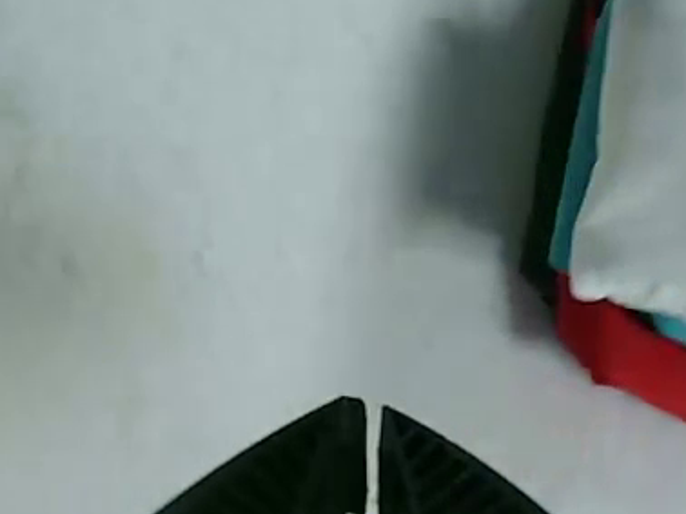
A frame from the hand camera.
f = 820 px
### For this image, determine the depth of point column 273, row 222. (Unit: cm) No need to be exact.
25 cm

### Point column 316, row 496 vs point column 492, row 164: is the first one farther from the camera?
nope

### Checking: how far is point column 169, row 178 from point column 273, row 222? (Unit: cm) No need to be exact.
3 cm

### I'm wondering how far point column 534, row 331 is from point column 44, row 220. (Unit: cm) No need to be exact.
15 cm

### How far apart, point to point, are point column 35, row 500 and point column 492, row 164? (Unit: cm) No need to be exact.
17 cm

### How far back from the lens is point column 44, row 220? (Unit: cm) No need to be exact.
24 cm

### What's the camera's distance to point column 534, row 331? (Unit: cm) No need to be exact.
25 cm

